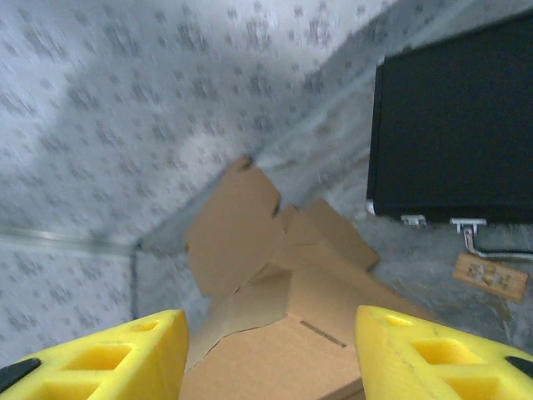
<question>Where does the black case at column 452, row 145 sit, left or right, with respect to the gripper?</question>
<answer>Right</answer>
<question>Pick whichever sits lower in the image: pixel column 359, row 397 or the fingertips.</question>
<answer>Pixel column 359, row 397</answer>
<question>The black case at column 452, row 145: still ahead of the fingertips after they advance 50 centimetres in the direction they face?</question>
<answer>No</answer>
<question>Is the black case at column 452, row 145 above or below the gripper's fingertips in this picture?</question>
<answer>Above</answer>
